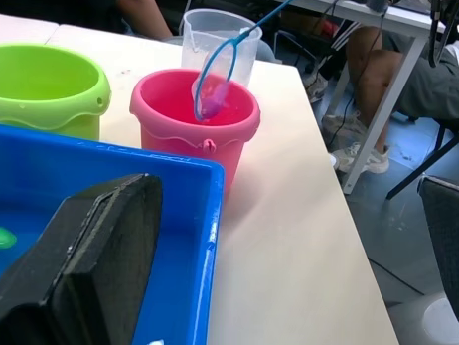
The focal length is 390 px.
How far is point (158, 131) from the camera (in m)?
0.295
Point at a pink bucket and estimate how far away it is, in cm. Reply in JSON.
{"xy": [222, 140], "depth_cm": 30.0}
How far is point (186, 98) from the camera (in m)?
0.361
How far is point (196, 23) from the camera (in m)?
0.443
